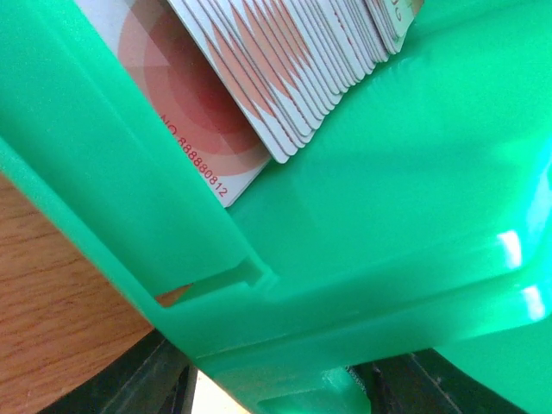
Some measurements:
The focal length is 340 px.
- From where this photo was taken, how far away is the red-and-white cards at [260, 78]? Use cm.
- 9.7 cm
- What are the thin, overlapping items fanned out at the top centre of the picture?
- They are a stack of printed cards with rounded corners.
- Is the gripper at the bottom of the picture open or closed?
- It is open.
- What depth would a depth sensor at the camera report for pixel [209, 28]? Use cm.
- 8.2 cm
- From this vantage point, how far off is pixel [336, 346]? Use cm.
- 6.2 cm
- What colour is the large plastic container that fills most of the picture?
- The plastic container is bright green.
